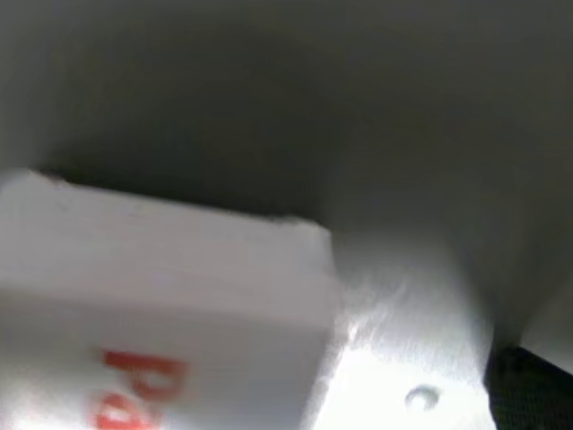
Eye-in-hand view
[INFO] 3D dist the spot at (x=217, y=300) to the spot at (x=450, y=59): 4.8 cm
[INFO] the spot at (x=71, y=102) camera depth: 7.2 cm
[INFO] the spot at (x=450, y=59) camera distance: 7.4 cm
